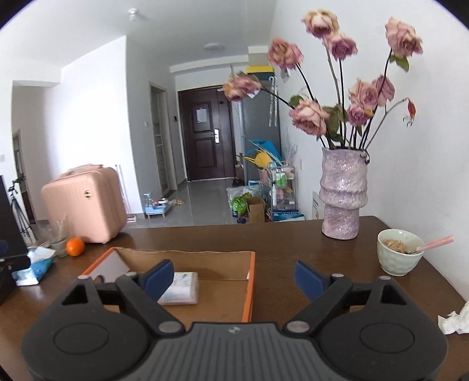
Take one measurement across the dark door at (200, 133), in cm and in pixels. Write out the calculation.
Physical span ≈ 113.7 cm
Edge pixels: (182, 136), (232, 130)
Span in the image = √((232 − 182)² + (136 − 130)²) = 50 px
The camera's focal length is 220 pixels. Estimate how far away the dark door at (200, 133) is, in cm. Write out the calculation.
Distance = focal length × physical span / span in the image = 220 × 113.7 / 50 = 500.3 cm
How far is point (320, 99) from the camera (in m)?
1.166
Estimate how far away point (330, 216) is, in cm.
55.3
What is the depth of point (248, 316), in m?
0.274
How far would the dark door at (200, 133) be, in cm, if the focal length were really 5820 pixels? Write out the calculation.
Distance = focal length × physical span / span in the image = 5820 × 113.7 / 50 = 13234.7 cm
